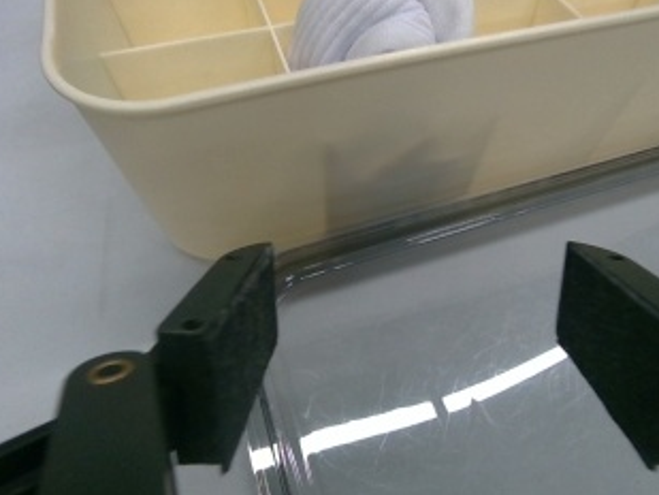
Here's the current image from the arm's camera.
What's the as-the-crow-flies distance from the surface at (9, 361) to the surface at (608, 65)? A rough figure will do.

8 in

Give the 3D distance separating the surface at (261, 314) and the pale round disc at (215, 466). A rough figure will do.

No pale round disc visible

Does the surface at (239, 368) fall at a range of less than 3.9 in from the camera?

Yes

